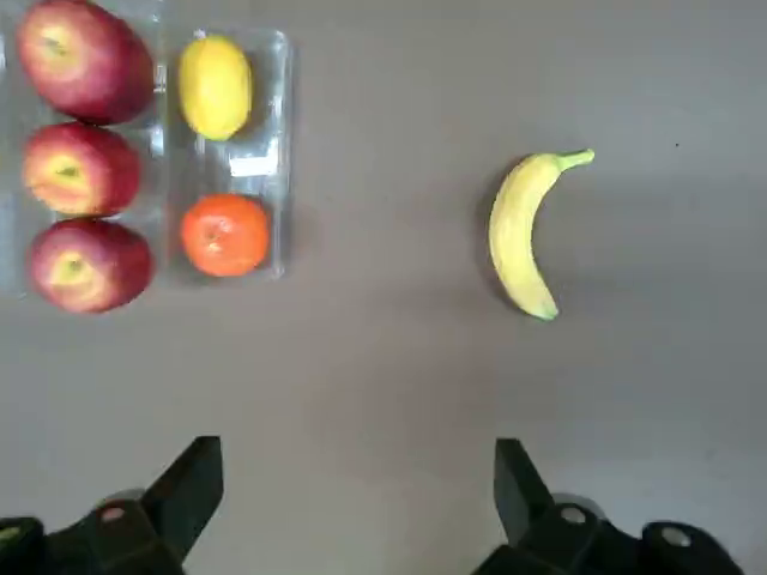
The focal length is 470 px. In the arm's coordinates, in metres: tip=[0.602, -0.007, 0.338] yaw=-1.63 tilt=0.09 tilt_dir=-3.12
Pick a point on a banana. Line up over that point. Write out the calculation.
Banana: pixel (521, 234)
Going straight down, the gripper lands at: (380, 273)
Error right in the picture: about 0.137 m
Error up in the picture: about 0.042 m
Picture right, in the arm's axes = (cos(yaw), sin(yaw)) = (cos(-1.63), sin(-1.63)) = (-0.059, -0.998)
Picture up, in the arm's axes = (-sin(yaw), cos(yaw)) = (0.998, -0.059)
Move = error right * picture right + error up * picture up = 0.137 * (-0.059, -0.998) + 0.042 * (0.998, -0.059) = (0.034, -0.139) m
Goal = tip + move = (0.602, -0.007) + (0.034, -0.139) = (0.636, -0.146) m
Length of the move = sqrt(0.034^2 + (-0.139)^2) = 0.143 m
Lined up already (within 0.02 m)? 0.143 >= 0.02, so no
